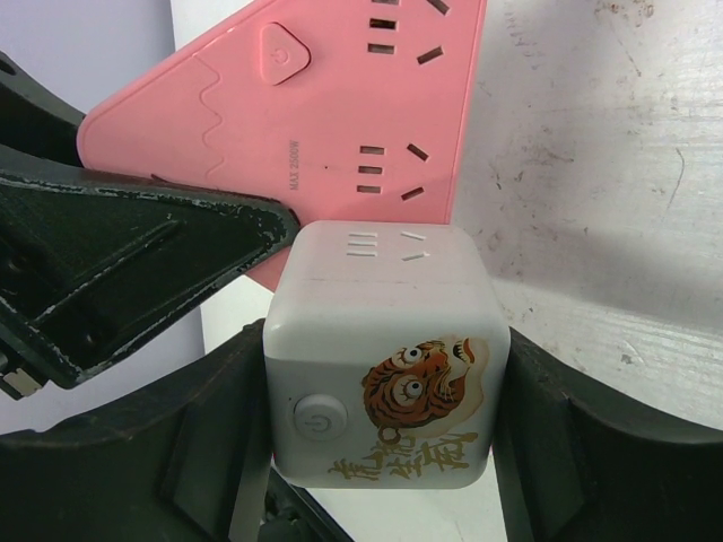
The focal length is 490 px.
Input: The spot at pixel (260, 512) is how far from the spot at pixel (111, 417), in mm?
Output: approximately 59 mm
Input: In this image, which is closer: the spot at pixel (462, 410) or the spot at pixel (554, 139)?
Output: the spot at pixel (462, 410)
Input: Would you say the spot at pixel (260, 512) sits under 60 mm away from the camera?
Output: no
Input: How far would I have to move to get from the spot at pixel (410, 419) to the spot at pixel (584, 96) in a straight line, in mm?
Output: approximately 140 mm
